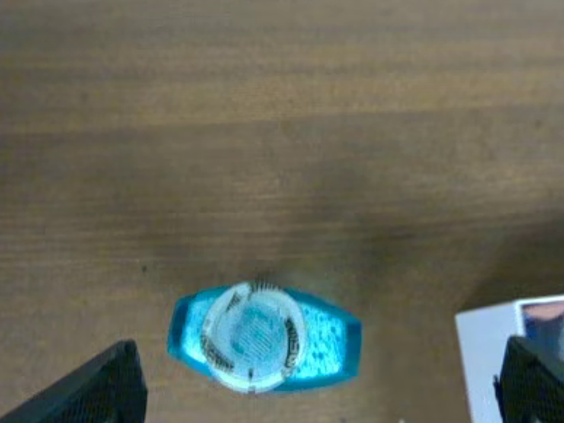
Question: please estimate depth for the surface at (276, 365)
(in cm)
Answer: 13.9 centimetres

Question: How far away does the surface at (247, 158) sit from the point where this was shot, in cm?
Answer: 34.9 centimetres

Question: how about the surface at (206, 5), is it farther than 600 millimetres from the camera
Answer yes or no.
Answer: No

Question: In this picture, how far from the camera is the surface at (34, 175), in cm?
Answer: 35.2 centimetres

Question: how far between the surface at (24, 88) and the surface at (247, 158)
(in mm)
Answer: 180 millimetres

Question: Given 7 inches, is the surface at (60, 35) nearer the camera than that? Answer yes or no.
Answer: No

